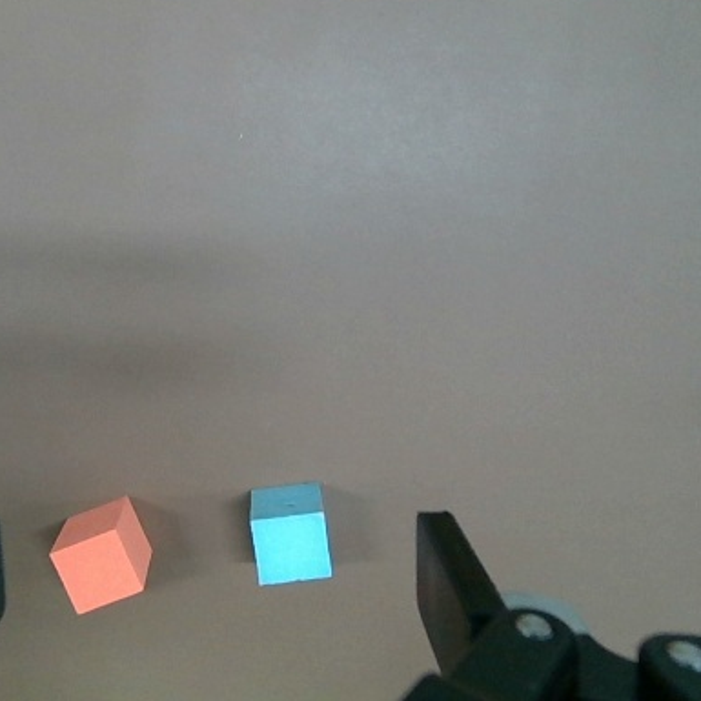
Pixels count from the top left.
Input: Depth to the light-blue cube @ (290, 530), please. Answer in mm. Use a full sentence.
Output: Relative to the camera, the light-blue cube @ (290, 530) sits at a depth of 577 mm.
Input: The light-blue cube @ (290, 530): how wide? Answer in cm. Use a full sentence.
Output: The width across the light-blue cube @ (290, 530) works out to 6.3 cm.
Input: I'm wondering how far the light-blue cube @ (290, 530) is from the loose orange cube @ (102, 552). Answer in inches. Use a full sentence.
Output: The direct distance between the loose orange cube @ (102, 552) and the light-blue cube @ (290, 530) works out to 6.1 in.
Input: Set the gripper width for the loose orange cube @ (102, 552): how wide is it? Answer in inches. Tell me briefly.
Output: Edge to edge, the loose orange cube @ (102, 552) spans 3.1 in.
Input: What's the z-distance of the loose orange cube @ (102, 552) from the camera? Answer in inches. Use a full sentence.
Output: The distance between the lens and the loose orange cube @ (102, 552) is 22.6 in.
